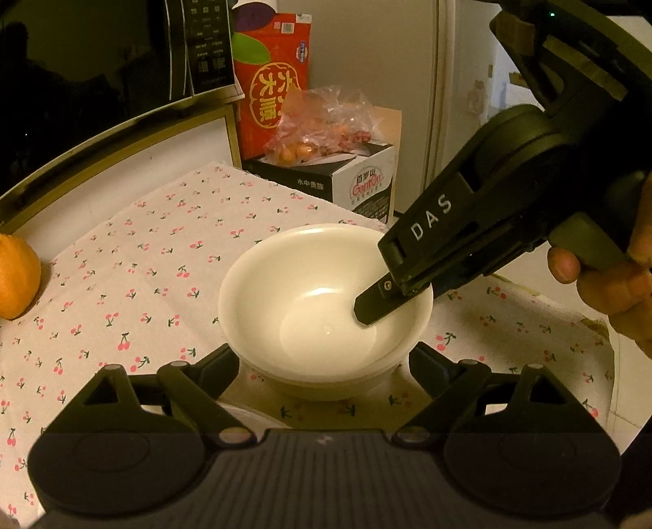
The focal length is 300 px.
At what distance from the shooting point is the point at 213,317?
0.210m

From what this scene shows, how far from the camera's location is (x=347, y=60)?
0.598 metres

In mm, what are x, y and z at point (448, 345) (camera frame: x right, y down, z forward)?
(82, 46, 185)

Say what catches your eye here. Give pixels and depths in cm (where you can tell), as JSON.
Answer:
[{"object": "cherry-print cloth", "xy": [142, 260], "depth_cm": 26.2}, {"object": "microwave", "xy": [102, 73], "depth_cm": 20.9}, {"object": "orange", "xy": [16, 280]}, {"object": "red box", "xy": [273, 81], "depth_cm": 55.9}, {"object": "black-and-white carton", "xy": [354, 183], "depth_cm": 60.5}]

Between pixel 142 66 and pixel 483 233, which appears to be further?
pixel 142 66

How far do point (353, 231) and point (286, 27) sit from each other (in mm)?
594

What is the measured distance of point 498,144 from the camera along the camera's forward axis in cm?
6.8

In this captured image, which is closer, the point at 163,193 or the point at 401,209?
the point at 163,193

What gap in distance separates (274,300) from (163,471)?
0.466 feet

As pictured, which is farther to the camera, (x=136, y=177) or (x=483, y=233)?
(x=136, y=177)

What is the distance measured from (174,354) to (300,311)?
0.094 metres

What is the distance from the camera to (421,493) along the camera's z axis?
0.041 meters

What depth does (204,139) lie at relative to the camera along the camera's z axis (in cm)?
42.0

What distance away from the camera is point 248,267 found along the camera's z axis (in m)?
0.173

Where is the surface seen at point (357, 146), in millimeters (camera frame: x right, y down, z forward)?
(74, -289, 630)

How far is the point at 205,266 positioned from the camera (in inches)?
9.91

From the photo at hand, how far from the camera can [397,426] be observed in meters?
0.148

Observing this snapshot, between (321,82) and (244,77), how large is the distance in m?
0.251
